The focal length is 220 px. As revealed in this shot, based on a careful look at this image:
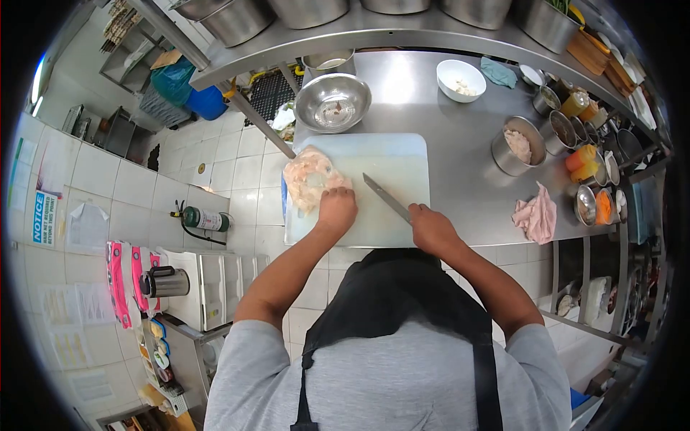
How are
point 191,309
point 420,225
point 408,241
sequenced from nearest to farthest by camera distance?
point 420,225 < point 408,241 < point 191,309

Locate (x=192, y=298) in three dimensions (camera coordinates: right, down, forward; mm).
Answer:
(-736, 431, 829)

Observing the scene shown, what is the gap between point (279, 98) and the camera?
1.80m

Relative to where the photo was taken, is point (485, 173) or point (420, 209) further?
point (485, 173)

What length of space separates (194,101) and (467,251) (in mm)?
2425

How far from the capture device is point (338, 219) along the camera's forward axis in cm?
50.7

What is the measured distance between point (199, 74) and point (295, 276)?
1.354 feet

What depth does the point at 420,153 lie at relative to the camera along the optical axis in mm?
605

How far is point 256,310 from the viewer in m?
0.32

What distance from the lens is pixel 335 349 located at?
221 mm

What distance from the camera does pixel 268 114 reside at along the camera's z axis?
1.78 m

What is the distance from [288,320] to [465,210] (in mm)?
1399

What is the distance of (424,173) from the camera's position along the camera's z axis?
59.0 cm

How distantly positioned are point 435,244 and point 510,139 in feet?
1.58

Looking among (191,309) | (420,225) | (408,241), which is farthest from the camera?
(191,309)

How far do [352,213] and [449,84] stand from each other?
23.28 inches

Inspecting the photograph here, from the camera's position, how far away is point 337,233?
505 millimetres

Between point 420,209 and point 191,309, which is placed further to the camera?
point 191,309

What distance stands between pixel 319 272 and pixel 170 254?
3.515 feet

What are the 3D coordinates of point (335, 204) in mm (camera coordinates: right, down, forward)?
(-19, -15, 519)

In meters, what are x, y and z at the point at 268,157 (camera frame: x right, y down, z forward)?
(-0.616, -0.439, 1.695)

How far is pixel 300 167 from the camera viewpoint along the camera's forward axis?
63.5cm

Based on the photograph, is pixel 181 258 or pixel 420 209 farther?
pixel 181 258
